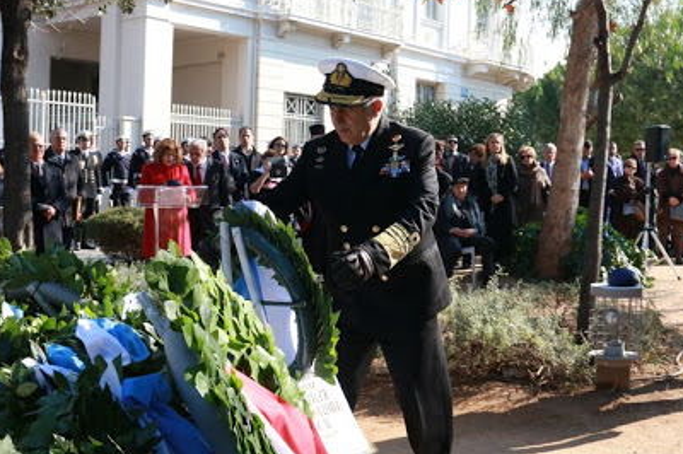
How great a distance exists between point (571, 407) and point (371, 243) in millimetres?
3606

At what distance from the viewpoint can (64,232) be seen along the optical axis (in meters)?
13.4

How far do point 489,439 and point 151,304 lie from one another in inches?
160

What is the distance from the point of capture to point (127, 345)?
8.58ft

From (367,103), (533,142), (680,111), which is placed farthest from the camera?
(680,111)

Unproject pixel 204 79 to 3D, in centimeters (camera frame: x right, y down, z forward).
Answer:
(-394, -425, 2847)

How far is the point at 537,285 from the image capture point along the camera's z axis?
1098cm

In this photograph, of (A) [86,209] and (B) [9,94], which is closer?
(B) [9,94]

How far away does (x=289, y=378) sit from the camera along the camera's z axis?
2.76 meters

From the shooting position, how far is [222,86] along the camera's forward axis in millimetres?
27566

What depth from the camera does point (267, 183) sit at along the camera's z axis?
541 inches

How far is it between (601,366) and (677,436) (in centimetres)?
103

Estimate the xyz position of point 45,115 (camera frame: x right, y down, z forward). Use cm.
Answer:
(-612, -232, 2073)

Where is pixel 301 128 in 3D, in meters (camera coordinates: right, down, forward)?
(-1.12, -2.78, 27.82)

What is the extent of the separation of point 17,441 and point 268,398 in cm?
61

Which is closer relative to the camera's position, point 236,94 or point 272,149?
point 272,149

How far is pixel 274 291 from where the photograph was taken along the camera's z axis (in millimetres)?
3564

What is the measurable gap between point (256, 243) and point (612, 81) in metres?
5.16

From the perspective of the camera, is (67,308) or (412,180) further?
(412,180)

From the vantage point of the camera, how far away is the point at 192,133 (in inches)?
984

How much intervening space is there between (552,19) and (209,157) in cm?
834

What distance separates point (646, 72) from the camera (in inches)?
1771

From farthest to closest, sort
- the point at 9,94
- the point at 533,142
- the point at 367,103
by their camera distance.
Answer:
the point at 533,142
the point at 9,94
the point at 367,103
